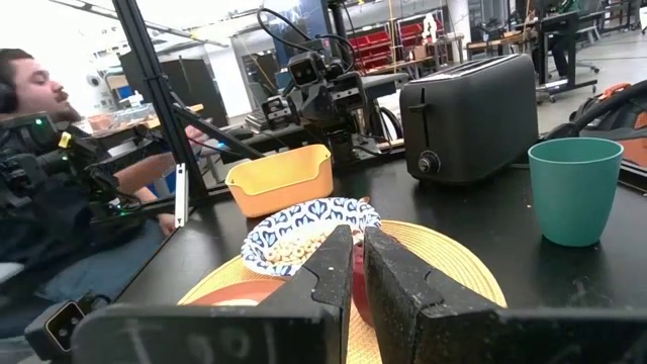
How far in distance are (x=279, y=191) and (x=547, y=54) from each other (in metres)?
4.537

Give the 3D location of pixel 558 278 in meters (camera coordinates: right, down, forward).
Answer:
(0.222, 0.092, 0.313)

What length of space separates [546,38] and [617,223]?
440.1 centimetres

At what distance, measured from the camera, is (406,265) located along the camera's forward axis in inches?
3.07

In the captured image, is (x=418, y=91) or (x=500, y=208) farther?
(x=418, y=91)

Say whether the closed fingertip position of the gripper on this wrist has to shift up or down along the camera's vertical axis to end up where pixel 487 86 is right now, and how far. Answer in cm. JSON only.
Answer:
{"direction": "up", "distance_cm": 16.4}

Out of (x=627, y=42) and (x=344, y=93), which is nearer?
(x=344, y=93)

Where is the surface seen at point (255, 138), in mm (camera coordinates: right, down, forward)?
(-252, -156, 1121)

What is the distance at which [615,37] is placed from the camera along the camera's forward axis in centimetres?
501.9

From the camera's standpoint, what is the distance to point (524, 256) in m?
0.355

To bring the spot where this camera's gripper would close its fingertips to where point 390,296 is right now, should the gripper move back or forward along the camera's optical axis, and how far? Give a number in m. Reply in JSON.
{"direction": "back", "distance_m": 0.033}

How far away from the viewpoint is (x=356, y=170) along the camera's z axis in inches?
29.63

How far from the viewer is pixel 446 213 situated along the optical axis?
48.0 centimetres

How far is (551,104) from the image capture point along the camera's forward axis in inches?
146.10

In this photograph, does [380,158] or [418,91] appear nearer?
[418,91]

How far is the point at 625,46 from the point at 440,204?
649.5 centimetres

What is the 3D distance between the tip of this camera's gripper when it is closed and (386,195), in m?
0.484

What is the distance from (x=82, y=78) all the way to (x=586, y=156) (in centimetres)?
456.5

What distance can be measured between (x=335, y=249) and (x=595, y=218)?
360 mm

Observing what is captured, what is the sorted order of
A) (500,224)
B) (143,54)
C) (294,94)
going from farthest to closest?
(143,54)
(294,94)
(500,224)

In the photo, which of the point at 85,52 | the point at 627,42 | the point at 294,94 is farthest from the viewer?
the point at 627,42

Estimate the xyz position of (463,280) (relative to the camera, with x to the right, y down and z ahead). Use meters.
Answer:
(0.138, 0.100, 0.335)

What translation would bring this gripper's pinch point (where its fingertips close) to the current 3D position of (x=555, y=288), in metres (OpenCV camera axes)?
(0.201, 0.079, 0.193)

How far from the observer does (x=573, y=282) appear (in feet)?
1.000

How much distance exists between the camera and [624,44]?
16.094 ft

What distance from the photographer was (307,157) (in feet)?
2.273

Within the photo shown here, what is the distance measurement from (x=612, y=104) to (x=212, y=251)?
6.638 ft
